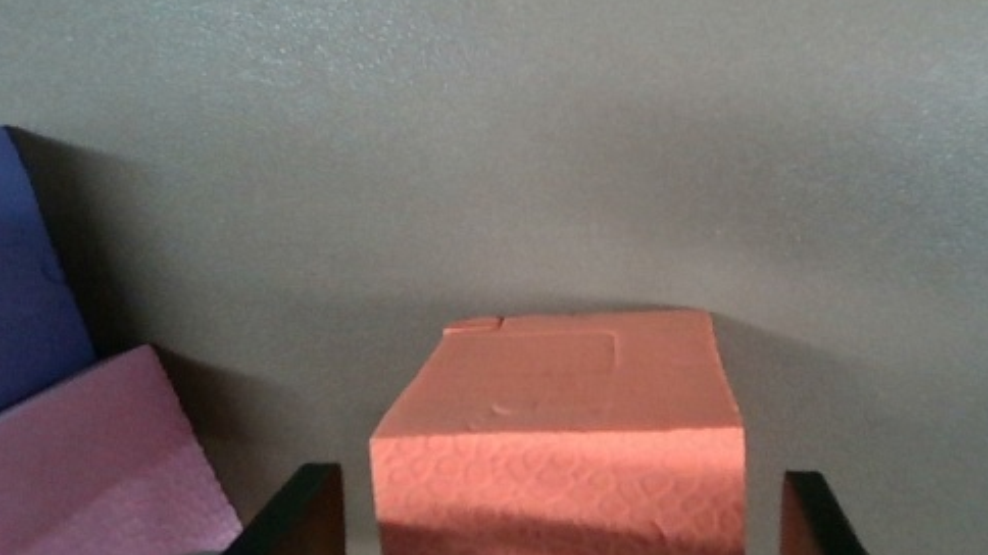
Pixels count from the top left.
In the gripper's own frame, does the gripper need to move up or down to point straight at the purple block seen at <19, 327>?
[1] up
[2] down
[1]
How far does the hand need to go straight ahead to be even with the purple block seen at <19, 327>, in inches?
0.3 in.
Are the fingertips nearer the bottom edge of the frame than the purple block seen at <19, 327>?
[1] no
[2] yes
[2]
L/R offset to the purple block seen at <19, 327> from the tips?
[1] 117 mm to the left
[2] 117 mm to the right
[1]
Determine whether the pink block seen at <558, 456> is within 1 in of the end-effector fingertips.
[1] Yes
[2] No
[2]
